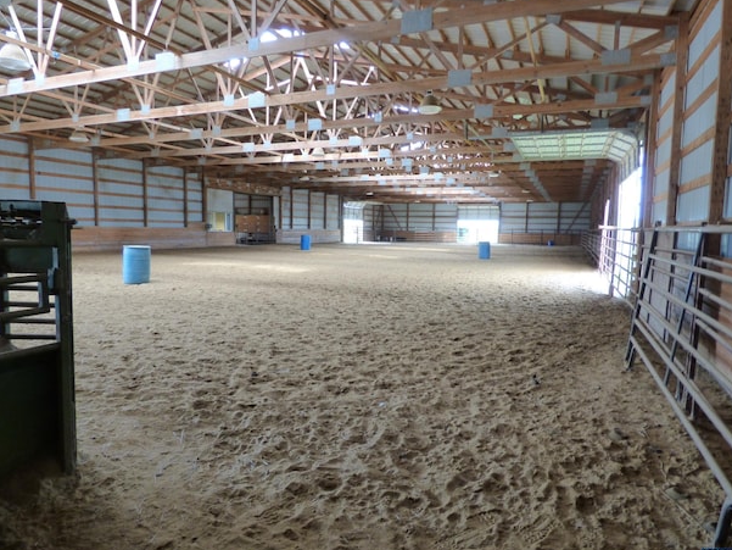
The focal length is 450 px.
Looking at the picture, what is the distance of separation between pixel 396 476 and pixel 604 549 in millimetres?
1102

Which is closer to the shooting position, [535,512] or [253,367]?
[535,512]

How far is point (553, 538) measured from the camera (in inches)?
85.6

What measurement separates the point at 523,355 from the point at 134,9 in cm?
861

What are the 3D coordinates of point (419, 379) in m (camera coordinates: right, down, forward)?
(0.51, 1.00, 4.32)

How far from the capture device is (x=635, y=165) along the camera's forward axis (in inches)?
483

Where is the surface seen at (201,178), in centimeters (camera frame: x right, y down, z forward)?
(-975, -571, 2694)

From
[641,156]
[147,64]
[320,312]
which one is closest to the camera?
[320,312]

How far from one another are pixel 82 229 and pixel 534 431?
22233mm

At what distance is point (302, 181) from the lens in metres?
31.0

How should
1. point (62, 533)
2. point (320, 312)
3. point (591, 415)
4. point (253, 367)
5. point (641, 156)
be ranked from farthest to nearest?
point (641, 156) > point (320, 312) > point (253, 367) > point (591, 415) > point (62, 533)

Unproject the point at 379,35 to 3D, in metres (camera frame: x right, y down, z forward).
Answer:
(0.22, -3.85, 7.31)

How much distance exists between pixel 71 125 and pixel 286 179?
17.0m

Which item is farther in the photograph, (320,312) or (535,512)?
(320,312)

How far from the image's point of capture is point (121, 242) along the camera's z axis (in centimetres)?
2198

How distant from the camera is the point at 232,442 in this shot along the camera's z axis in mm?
3052

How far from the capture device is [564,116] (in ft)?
48.2

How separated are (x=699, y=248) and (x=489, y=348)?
94.5 inches

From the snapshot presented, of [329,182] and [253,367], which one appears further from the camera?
[329,182]

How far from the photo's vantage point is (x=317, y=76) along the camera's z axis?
17.1 metres

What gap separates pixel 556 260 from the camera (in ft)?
69.3

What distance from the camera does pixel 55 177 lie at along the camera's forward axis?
1951 cm

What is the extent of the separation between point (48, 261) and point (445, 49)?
33.5ft
